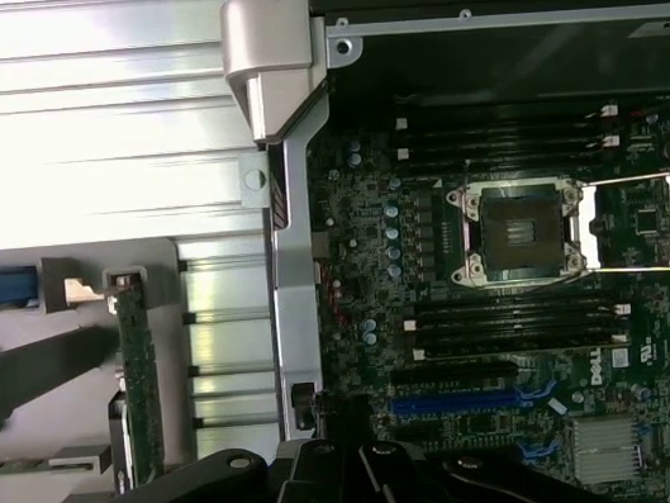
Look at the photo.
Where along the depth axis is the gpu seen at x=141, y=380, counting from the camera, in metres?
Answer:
About 0.304 m
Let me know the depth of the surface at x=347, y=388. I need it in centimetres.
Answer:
About 35.4 cm
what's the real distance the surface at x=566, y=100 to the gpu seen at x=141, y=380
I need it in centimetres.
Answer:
About 34.2 cm
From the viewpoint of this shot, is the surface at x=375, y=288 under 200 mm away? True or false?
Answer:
False
